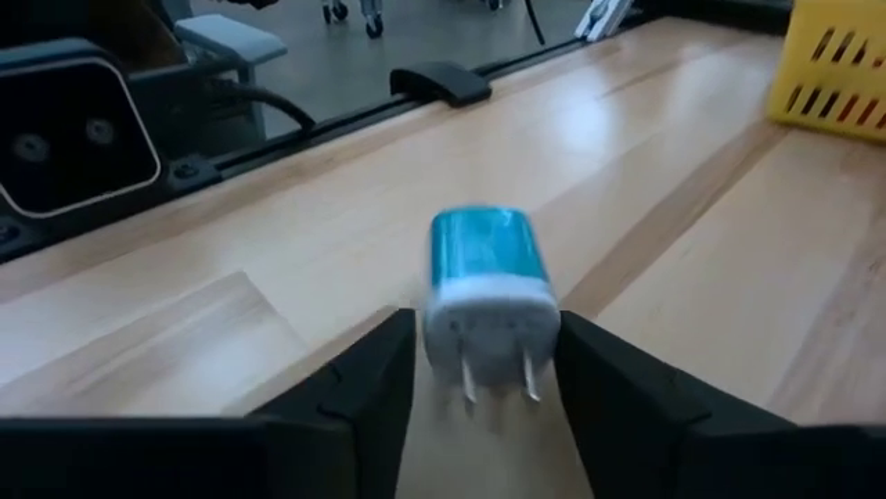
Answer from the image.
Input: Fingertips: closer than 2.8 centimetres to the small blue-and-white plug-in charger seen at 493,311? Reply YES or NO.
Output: YES.
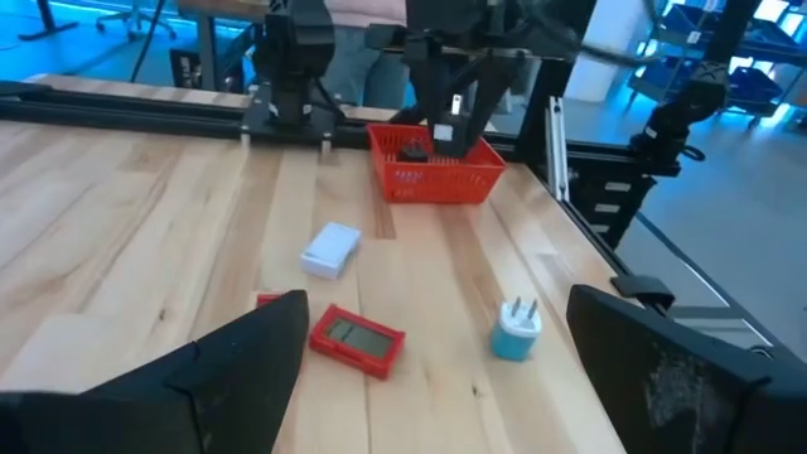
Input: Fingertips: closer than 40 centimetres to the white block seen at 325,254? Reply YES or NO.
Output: YES.
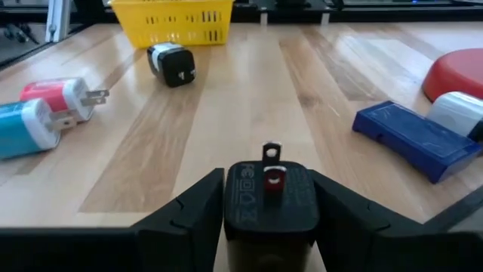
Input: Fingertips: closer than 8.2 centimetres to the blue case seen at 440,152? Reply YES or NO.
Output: NO.
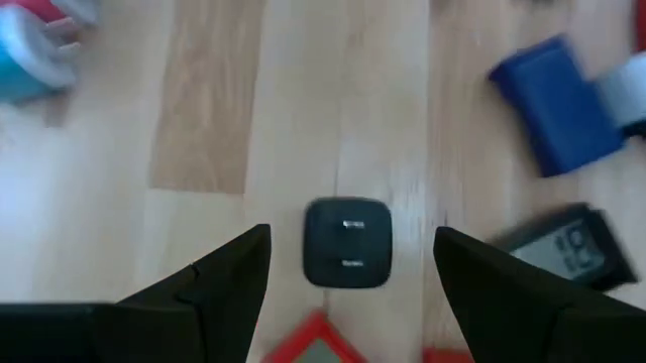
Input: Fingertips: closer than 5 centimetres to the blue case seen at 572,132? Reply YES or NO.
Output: NO.
